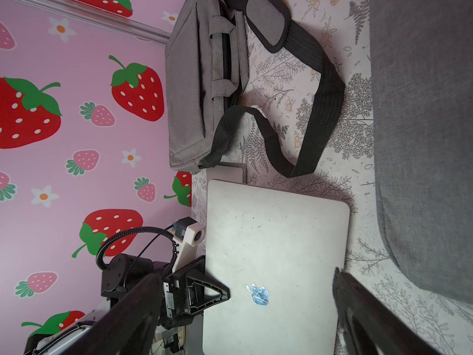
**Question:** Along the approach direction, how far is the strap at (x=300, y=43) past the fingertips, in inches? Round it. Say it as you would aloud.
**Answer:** Eleven inches

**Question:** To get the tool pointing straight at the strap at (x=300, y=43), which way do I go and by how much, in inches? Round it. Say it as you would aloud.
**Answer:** Three inches right and five inches up

